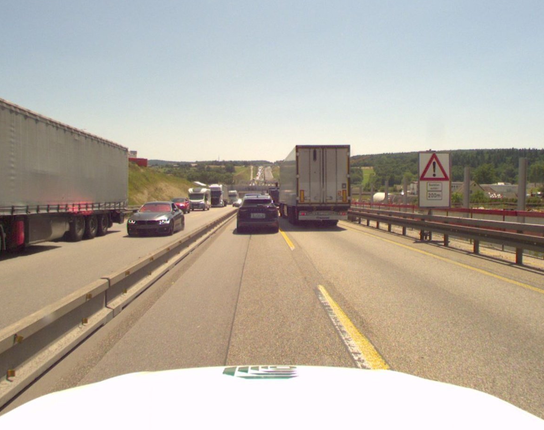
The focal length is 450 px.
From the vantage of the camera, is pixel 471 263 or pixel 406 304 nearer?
pixel 406 304

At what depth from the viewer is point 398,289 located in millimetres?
7474

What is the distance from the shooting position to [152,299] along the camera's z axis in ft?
22.1

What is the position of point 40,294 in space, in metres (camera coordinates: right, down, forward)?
(-3.69, 1.24, 7.12)

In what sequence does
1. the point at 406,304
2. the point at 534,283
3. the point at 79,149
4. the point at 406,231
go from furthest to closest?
the point at 406,231 → the point at 79,149 → the point at 534,283 → the point at 406,304

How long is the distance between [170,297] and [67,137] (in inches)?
392

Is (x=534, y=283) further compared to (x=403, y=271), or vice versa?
(x=403, y=271)

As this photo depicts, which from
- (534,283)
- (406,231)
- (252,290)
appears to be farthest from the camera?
(406,231)

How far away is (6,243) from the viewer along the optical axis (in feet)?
36.7

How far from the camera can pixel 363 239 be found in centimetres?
1609

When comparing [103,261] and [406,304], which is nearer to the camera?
[406,304]

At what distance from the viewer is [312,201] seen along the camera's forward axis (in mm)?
21391

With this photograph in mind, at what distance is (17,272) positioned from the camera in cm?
938

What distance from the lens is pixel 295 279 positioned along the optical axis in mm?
8302

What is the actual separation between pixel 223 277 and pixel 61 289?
2.81 metres

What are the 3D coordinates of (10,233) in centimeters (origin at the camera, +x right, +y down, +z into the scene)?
(-659, 45, 1115)

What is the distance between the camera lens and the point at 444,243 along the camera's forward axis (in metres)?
14.8

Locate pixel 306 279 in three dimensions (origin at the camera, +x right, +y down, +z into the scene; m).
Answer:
(0.60, 1.15, 8.26)

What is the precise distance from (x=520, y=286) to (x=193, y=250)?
825 centimetres

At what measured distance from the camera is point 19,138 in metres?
11.5

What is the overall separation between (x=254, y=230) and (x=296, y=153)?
4.05 meters

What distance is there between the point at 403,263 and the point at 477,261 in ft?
5.64

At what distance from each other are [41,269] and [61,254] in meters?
2.64
